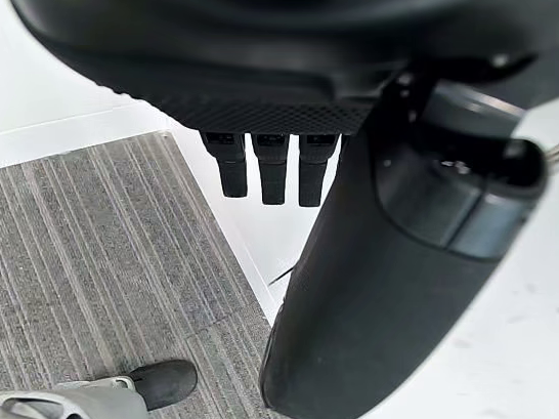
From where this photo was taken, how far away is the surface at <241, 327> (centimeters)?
around 60.3 centimeters
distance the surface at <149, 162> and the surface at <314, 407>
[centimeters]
around 68.9 centimeters
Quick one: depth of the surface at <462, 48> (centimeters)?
around 4.4 centimeters
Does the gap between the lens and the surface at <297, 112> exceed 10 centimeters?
no
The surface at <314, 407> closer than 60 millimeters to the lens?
no
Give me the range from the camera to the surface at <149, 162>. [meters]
around 0.684 meters
